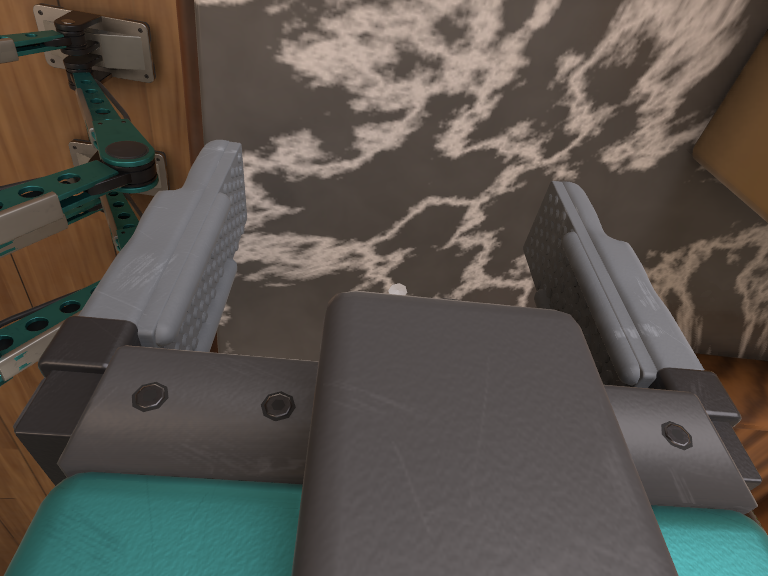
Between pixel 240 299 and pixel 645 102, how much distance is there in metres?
0.38

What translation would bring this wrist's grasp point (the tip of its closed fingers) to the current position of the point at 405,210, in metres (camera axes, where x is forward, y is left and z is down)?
(0.247, -0.015, -0.036)

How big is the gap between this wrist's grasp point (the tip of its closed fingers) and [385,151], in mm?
225

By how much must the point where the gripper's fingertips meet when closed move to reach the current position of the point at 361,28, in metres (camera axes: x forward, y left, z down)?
(0.156, 0.018, -0.140)

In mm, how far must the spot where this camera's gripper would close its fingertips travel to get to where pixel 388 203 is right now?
245

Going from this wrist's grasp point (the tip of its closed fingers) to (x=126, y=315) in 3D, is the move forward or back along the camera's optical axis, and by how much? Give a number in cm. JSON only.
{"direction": "back", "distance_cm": 6.7}

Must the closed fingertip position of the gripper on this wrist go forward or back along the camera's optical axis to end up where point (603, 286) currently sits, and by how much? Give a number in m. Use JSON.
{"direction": "back", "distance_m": 0.041}

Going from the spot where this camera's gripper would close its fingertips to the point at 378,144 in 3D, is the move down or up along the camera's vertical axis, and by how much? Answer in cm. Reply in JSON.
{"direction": "up", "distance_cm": 8.0}

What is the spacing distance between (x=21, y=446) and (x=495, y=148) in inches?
91.49

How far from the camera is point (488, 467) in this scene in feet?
0.14

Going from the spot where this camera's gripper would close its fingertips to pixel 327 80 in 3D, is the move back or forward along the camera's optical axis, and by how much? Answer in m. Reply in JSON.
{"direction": "forward", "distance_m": 0.176}

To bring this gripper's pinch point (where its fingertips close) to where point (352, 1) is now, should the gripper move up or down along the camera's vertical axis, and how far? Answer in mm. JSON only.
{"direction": "up", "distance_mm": 151}

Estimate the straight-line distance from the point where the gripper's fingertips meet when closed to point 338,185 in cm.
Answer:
23.9

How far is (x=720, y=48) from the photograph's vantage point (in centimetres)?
32.6

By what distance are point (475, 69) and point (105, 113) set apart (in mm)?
745

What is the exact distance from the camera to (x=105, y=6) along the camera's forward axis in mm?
938

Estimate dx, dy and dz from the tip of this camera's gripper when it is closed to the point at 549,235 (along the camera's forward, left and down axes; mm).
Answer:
(-8, -48, 13)

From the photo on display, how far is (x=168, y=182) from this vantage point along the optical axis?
1180mm

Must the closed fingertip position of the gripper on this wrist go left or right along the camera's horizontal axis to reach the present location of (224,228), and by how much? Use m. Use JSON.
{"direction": "left", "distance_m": 0.047}

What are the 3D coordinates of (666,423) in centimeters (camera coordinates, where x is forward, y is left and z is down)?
(7.5, -4.5, 2.1)
